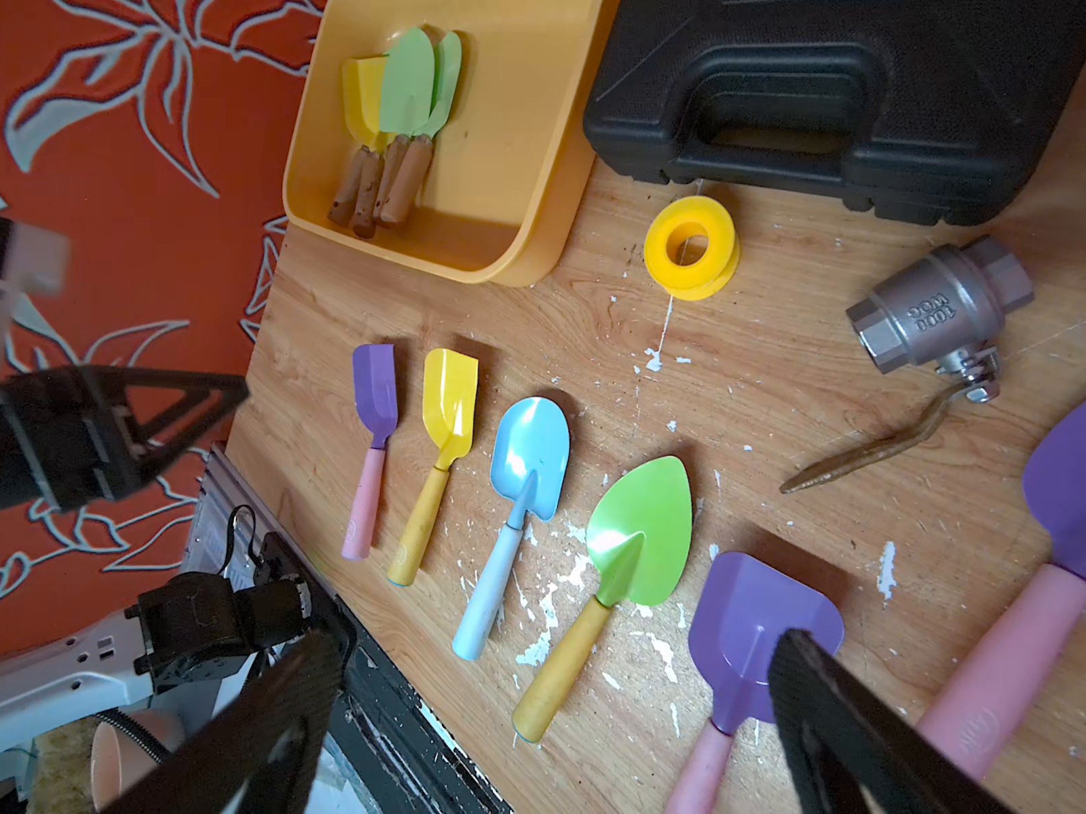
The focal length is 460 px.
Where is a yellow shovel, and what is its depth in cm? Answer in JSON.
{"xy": [448, 368], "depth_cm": 41.0}
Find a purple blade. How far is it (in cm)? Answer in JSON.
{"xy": [371, 360], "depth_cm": 46.9}
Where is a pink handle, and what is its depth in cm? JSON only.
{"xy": [977, 710], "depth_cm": 20.1}
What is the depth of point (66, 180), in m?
0.492
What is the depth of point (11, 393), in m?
0.239
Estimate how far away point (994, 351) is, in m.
0.217
